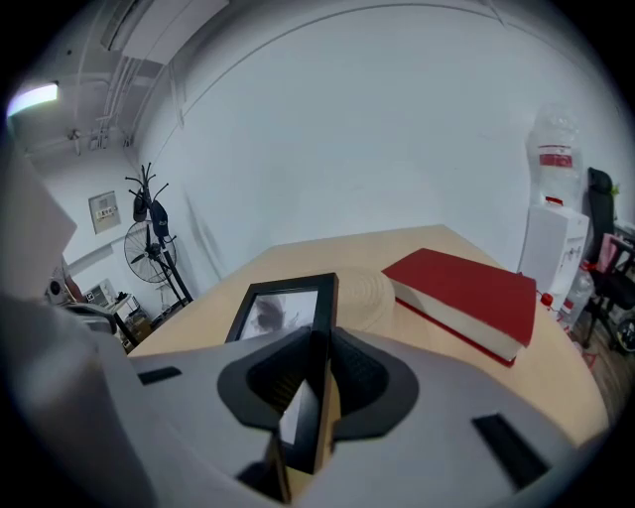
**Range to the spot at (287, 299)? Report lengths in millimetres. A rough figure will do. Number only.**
133

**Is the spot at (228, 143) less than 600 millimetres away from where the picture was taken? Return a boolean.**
False

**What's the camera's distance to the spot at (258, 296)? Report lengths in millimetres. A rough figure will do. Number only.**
143

